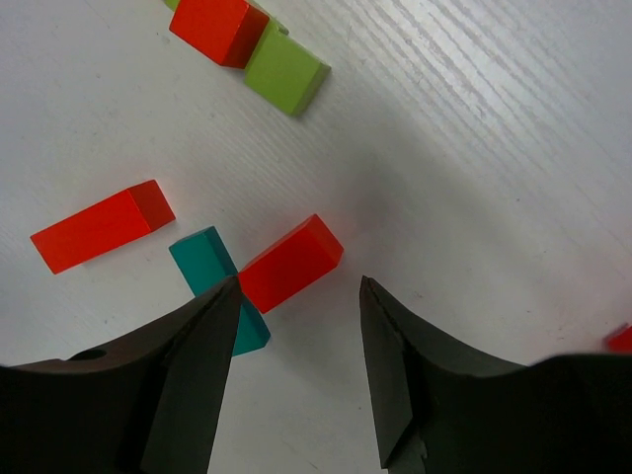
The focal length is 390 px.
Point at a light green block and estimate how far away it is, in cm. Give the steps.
Location: (283, 73)
Opposite edges: (265, 98), (300, 45)
Apparent size = sqrt((300 - 265)^2 + (98 - 45)^2) = 64 px
True size: about 2.5 cm
Depth = focal length * true size / apparent size = 390 * 2.5 / 64 = 15.2 cm
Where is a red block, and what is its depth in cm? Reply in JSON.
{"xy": [132, 212], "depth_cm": 19.7}
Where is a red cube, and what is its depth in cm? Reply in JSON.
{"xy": [222, 29], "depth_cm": 14.5}
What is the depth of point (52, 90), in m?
0.208
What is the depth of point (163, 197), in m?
0.216
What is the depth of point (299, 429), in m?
0.258
